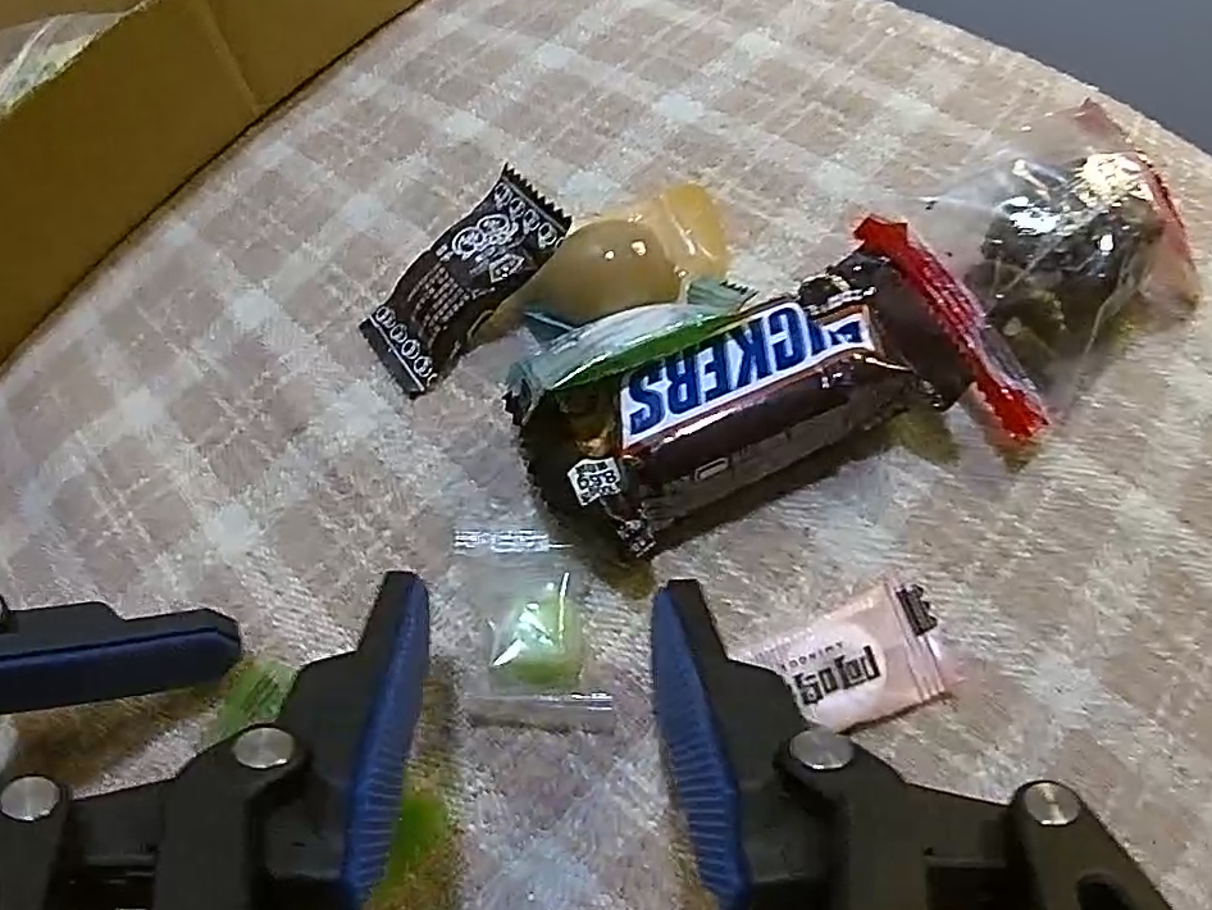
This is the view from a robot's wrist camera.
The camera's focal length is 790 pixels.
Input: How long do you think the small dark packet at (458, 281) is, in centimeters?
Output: Around 5.1 cm
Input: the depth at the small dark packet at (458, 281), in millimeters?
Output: Around 168 mm
